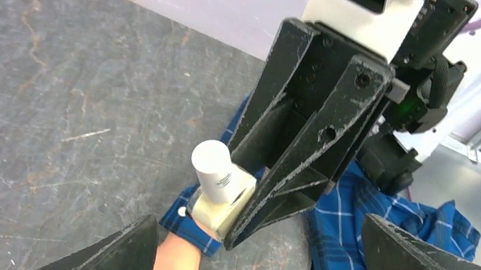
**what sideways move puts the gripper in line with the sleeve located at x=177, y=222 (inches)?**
left by 4.2in

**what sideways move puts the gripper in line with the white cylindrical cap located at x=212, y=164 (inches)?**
left by 0.8in

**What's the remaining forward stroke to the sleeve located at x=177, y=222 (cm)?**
around 15.7cm

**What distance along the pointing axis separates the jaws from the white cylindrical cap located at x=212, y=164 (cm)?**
around 1.5cm

